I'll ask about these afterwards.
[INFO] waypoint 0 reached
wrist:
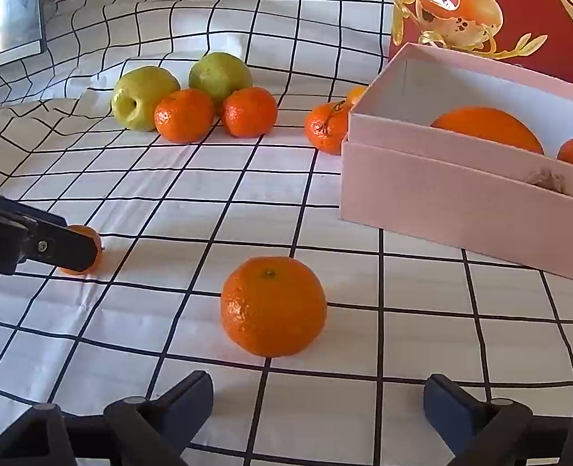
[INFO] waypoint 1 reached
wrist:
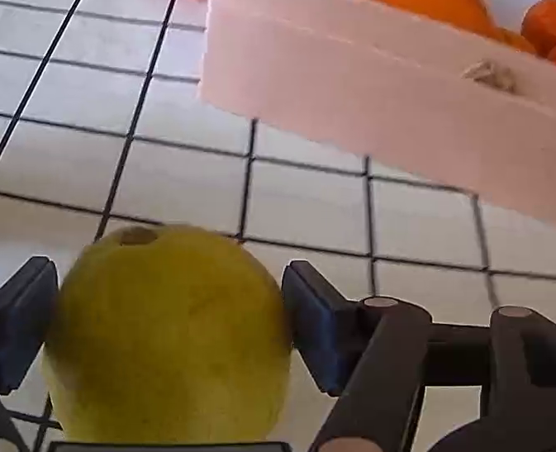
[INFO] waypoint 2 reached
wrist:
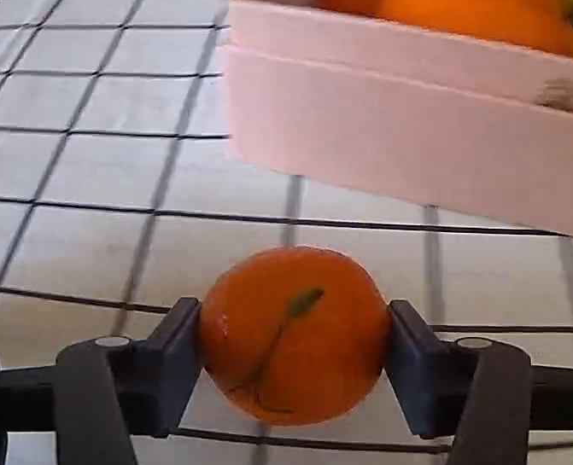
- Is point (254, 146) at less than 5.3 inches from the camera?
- nope
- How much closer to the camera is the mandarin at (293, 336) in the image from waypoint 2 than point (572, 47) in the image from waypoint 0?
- 6.6 inches
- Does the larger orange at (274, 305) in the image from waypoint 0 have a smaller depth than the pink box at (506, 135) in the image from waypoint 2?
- yep
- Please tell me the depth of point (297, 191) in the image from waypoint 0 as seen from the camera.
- 10.6 inches
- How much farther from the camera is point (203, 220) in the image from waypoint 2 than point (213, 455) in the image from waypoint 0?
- 3.2 inches
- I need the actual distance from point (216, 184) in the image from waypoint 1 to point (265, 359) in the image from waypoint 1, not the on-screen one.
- 4.7 inches
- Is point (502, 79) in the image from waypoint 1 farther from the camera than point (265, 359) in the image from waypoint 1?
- yep
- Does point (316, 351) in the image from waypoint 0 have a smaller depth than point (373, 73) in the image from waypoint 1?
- yep
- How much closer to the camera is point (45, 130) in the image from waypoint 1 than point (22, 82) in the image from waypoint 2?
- 1.7 inches
